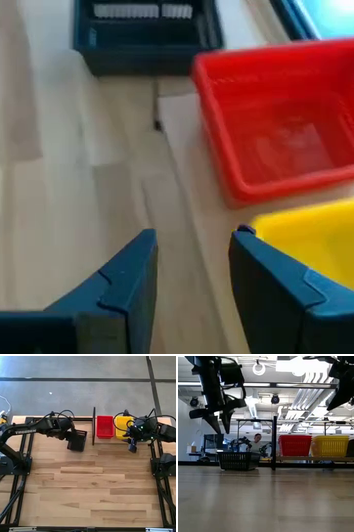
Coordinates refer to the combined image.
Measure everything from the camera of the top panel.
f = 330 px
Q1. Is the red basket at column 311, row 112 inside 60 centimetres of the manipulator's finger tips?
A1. yes

